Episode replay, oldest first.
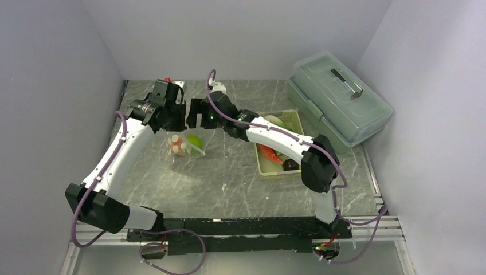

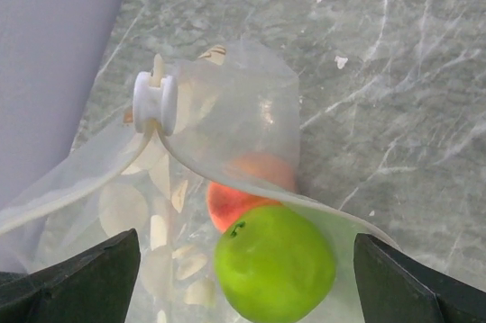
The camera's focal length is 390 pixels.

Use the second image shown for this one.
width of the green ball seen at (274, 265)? about 3.0 inches
